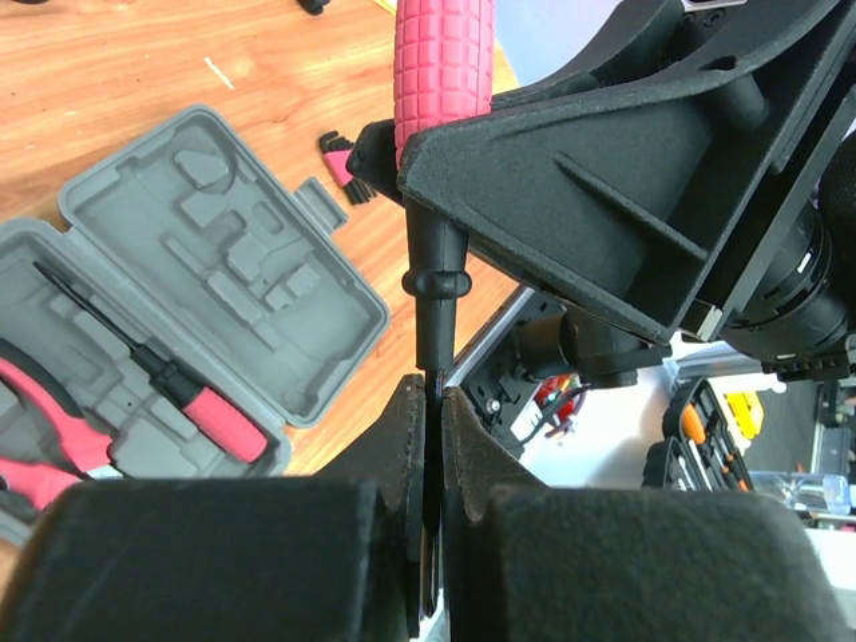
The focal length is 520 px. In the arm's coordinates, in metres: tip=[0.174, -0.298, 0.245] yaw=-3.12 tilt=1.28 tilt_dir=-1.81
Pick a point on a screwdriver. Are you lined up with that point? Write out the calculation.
Screwdriver: at (209, 411)
Spot straight below the gripper: (193, 436)
Offset right in the picture ≈ 0.005 m
Offset up in the picture ≈ 0.015 m
Picture right, in the arm's axes = (cos(yaw), sin(yaw)) = (cos(-3.12), sin(-3.12)) = (-1.000, -0.022)
Picture up, in the arm's axes = (-sin(yaw), cos(yaw)) = (0.022, -1.000)
Move = offset right × picture right + offset up × picture up = 0.005 × (-1.000, -0.022) + 0.015 × (0.022, -1.000) = (-0.005, -0.015) m
Goal = tip + move = (0.174, -0.298) + (-0.005, -0.015) = (0.169, -0.313) m
Distance to move = √((-0.005)² + (-0.015)²) = 0.016 m
Lined up (within 0.02 m)? 0.016 < 0.02, so yes
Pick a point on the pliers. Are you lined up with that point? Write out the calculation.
Pliers: at (40, 482)
Spot straight below the gripper: (193, 436)
Offset right in the picture ≈ -0.069 m
Offset up in the picture ≈ -0.029 m
Picture right, in the arm's axes = (cos(yaw), sin(yaw)) = (cos(-3.12), sin(-3.12)) = (-1.000, -0.022)
Picture up, in the arm's axes = (-sin(yaw), cos(yaw)) = (0.022, -1.000)
Move = offset right × picture right + offset up × picture up = -0.069 × (-1.000, -0.022) + (-0.029) × (0.022, -1.000) = (0.068, 0.031) m
Goal = tip + move = (0.174, -0.298) + (0.068, 0.031) = (0.242, -0.267) m
Distance to move = √(0.068² + 0.031²) = 0.075 m
Lined up (within 0.02 m)? 0.075 ≥ 0.02, so no
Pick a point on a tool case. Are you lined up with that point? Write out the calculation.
Tool case: at (218, 266)
Spot straight below the gripper: (193, 436)
Offset right in the picture ≈ 0.000 m
Offset up in the picture ≈ 0.110 m
Picture right, in the arm's axes = (cos(yaw), sin(yaw)) = (cos(-3.12), sin(-3.12)) = (-1.000, -0.022)
Picture up, in the arm's axes = (-sin(yaw), cos(yaw)) = (0.022, -1.000)
Move = offset right × picture right + offset up × picture up = 0.000 × (-1.000, -0.022) + 0.110 × (0.022, -1.000) = (0.002, -0.110) m
Goal = tip + move = (0.174, -0.298) + (0.002, -0.110) = (0.176, -0.408) m
Distance to move = √(0.002² + (-0.110)²) = 0.110 m
Lined up (within 0.02 m)? 0.110 ≥ 0.02, so no
